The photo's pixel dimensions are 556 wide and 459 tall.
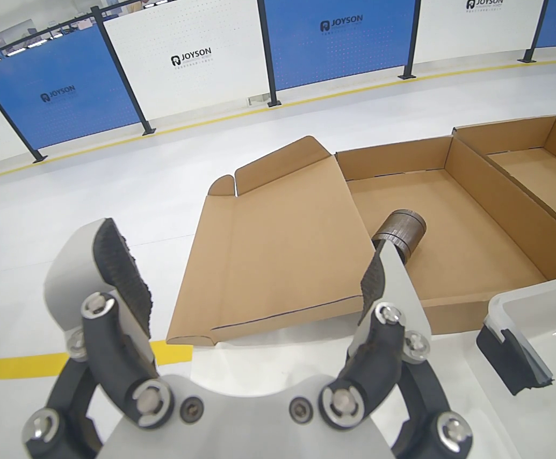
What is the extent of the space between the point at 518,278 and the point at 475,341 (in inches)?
4.42

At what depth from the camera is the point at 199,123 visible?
234.6 cm

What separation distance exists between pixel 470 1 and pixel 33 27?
414.8 cm

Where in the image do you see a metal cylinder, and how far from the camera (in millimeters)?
(399, 227), 348 millimeters

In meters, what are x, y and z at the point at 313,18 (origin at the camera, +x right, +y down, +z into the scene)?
(0.305, -1.746, 2.103)

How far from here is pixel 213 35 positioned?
2.036 meters

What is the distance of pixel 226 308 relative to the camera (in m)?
0.336

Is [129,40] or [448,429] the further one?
[129,40]

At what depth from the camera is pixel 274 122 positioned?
2.137 m

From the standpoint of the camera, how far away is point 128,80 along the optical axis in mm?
2137

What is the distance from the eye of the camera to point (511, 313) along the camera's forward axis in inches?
8.73

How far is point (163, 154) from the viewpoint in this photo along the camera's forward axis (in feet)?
6.582

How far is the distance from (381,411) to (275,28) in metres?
2.611

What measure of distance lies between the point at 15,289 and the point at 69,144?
194.3 cm

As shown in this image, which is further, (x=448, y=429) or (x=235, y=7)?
(x=235, y=7)

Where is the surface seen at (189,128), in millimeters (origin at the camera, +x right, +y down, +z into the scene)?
(-823, -948, 2308)

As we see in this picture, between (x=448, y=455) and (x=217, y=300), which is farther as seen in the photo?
(x=217, y=300)

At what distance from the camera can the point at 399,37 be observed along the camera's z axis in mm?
2312
